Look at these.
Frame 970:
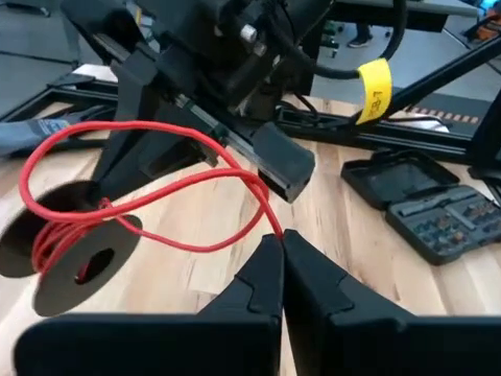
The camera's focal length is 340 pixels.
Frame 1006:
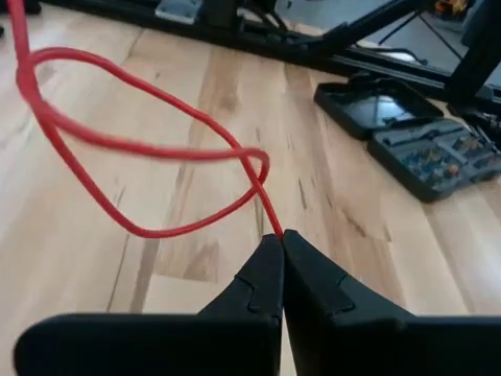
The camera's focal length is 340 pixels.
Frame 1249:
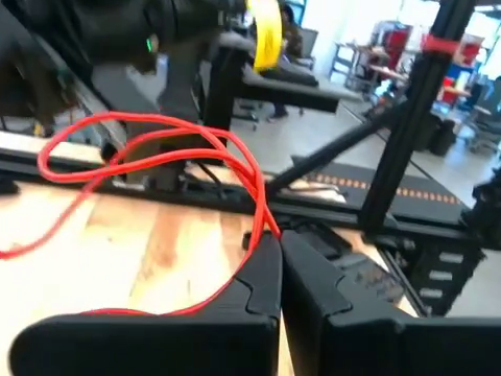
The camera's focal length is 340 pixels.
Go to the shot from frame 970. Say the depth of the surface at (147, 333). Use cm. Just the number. 3.4
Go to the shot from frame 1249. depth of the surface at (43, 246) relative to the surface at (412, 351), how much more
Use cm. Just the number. 37.8
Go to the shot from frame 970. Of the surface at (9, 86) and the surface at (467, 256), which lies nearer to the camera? surface at (467, 256)
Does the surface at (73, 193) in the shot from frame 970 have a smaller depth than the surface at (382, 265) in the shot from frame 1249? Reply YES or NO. YES.
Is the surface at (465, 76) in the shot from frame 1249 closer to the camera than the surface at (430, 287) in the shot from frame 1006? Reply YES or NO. NO.
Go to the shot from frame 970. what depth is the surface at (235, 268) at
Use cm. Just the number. 35.2
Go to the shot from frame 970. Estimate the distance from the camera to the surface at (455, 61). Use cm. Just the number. 48.1
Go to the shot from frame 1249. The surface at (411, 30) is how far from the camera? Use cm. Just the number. 478.6
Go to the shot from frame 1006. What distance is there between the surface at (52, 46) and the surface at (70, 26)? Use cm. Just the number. 5.9
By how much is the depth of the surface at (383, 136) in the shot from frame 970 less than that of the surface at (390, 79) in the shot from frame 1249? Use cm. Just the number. 439.4
